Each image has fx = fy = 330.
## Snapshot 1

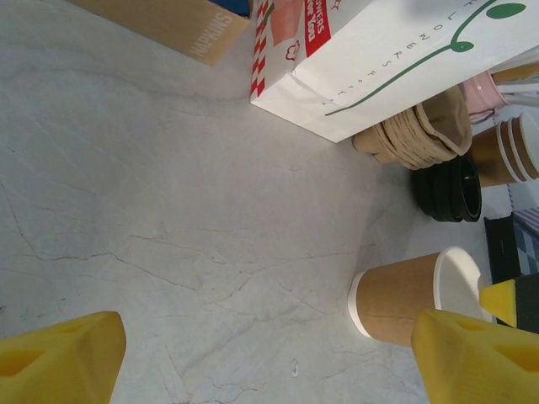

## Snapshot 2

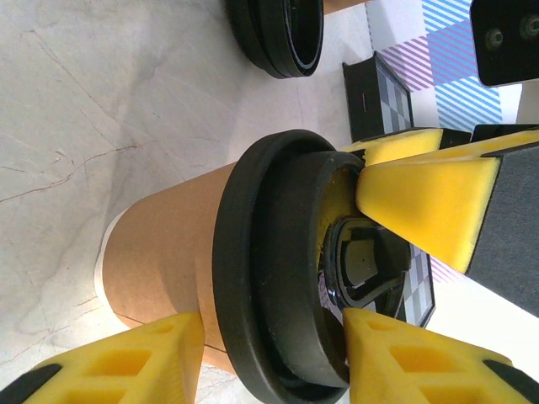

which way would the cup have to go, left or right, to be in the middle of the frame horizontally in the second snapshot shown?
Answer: Right
